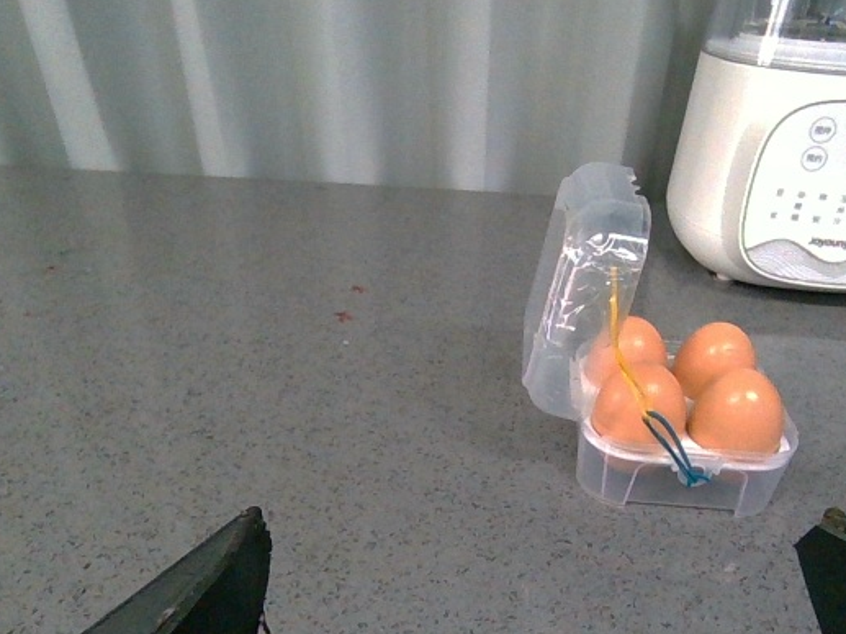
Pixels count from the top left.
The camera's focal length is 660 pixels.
Input: Is the egg at (737, 413) less than 0.07m wide from edge to edge? Write 1 for yes and 0 for no.
Output: 1
Input: To end up at the white blender-type appliance at (828, 156), does the egg at (737, 413) have to move farther from the camera or closer to it?
Output: farther
Input: Considering only the vertical axis of the image, is the white blender-type appliance at (828, 156) down or up from the egg at (737, 413)?
Output: up
Input: Determine whether the white blender-type appliance at (828, 156) must move left or right to become horizontally centred in the image.
Output: left
